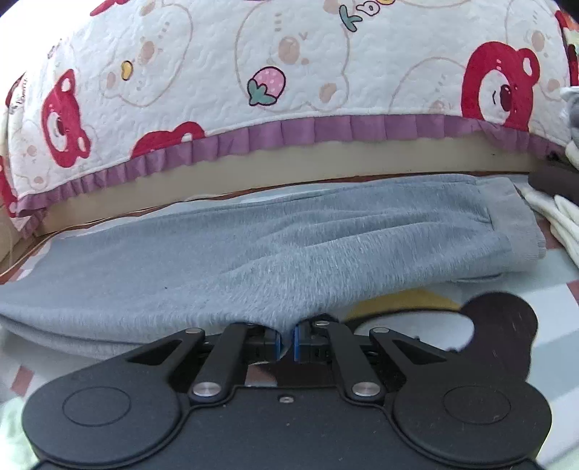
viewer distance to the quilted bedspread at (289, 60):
13.9 in.
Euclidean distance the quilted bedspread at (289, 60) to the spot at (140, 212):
18.1 in.
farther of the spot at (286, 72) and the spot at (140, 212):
The spot at (140, 212).
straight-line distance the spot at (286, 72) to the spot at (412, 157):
10.3 in.
